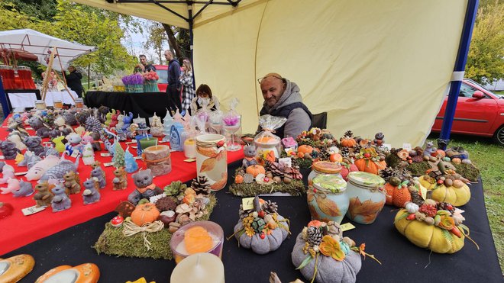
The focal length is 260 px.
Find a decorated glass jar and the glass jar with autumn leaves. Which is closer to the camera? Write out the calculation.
Decorated glass jar: pixel (212, 159), depth ≈ 77.6 cm
Glass jar with autumn leaves: pixel (365, 197), depth ≈ 63.2 cm
Compare the depths: 63.2 < 77.6
Closer: glass jar with autumn leaves
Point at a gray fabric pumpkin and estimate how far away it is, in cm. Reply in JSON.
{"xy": [262, 242], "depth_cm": 55.5}
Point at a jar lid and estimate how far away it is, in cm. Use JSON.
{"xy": [366, 179], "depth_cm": 64.0}
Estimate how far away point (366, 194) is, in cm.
62.9
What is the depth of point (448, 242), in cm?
55.6
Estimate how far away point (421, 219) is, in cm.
58.2
